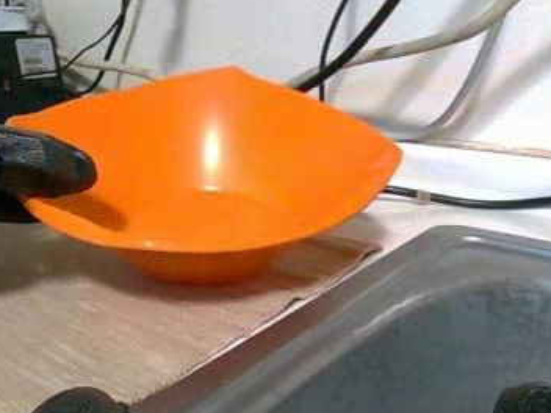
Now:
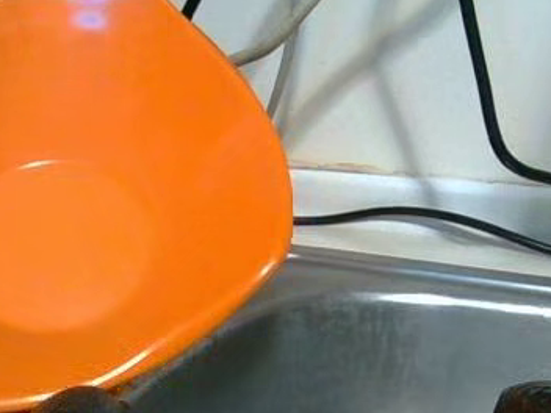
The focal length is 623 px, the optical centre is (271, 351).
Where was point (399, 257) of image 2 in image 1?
out of view
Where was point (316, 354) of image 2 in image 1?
[493, 338]
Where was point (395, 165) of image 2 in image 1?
out of view
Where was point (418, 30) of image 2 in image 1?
out of view
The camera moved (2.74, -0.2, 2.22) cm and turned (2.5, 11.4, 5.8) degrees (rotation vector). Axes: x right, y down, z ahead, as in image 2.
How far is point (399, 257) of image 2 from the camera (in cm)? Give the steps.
Same point in image 1: out of view, so can't triangulate
Estimated depth ≈ 37.9 cm
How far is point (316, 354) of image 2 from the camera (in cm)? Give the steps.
Same point in image 1: (493, 338)
Lens distortion: small
Corrected for the turn = (493, 338) rotated by (-2.5, -11.4, -5.8) degrees = (360, 350)
Shift in x = 360 - 316 = 44 px
Pixels from centre = 360 - 271 = 89 px
Depth = (focal length × move right - pixels from centre × move ahead) / shift = (623 × 2.74 - 89 × 2.22) / 44 = (1707.02 - 197.58) / 44 = 1509.44 / 44 = 34.3 cm
